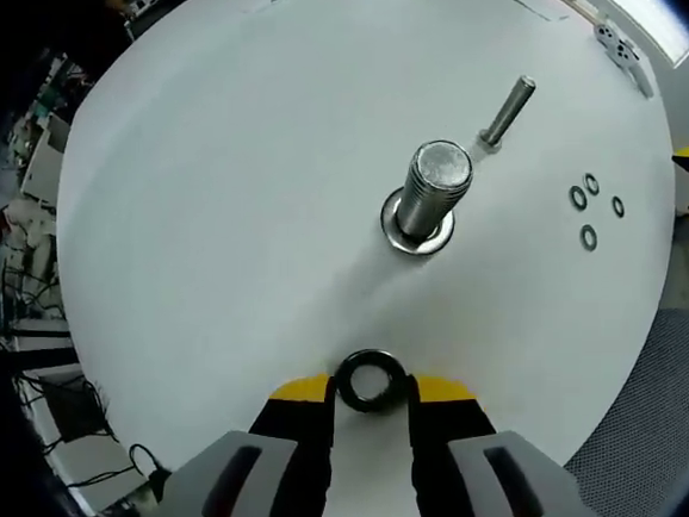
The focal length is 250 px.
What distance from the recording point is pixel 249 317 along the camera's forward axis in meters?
0.132

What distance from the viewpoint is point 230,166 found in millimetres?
148

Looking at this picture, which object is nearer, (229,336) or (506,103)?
(506,103)

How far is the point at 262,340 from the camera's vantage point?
0.424 ft

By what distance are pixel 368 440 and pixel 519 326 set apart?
10.7 centimetres

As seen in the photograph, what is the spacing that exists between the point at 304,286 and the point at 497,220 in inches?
4.48

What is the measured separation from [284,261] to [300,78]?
0.461ft

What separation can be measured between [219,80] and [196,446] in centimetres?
30.3

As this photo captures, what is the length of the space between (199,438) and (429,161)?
0.696 feet

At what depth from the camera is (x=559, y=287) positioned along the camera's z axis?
4.44 inches

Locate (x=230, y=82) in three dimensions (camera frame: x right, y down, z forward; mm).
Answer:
(-103, -153, 165)

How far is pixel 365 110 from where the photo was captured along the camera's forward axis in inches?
5.64

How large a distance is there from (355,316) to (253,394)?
3.07 inches

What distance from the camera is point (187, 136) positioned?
0.160 m

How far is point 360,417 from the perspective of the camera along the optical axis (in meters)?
0.117

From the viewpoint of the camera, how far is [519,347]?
11.2cm

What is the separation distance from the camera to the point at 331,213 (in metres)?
0.135

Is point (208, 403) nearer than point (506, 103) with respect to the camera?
No

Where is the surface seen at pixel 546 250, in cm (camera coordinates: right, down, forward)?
(12.2, -0.6, 11.7)

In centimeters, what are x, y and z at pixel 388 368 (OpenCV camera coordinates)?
(2.1, 5.6, 11.9)

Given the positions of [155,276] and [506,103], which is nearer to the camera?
[506,103]
